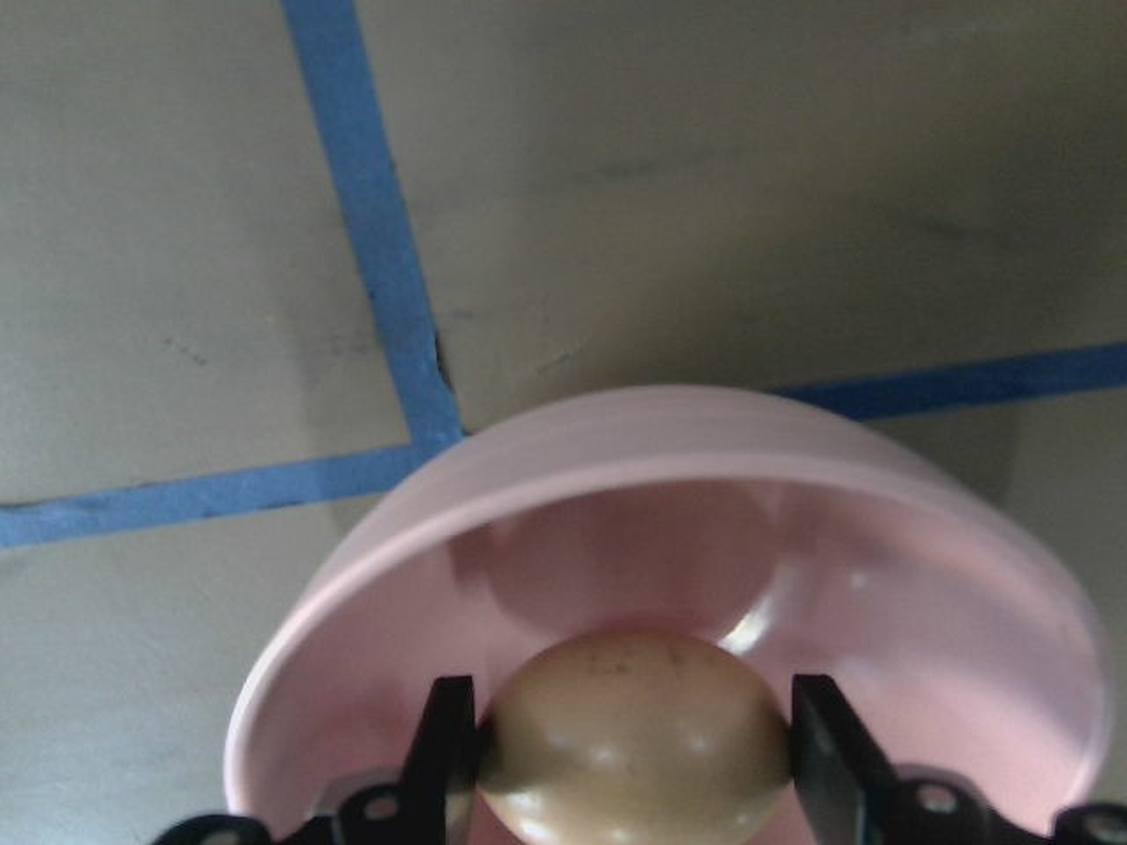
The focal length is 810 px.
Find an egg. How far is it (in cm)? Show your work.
Location: (631, 738)
Endpoints: (483, 737), (786, 737)
Apparent size = 786 - 483 = 303 px
Actual size ≈ 5.2 cm
Distance = focal length · actual size / apparent size = 810 · 5.2 / 303 = 13.9 cm
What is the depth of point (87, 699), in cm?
18.8
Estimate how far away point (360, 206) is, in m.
0.130
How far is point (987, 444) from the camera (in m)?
0.161
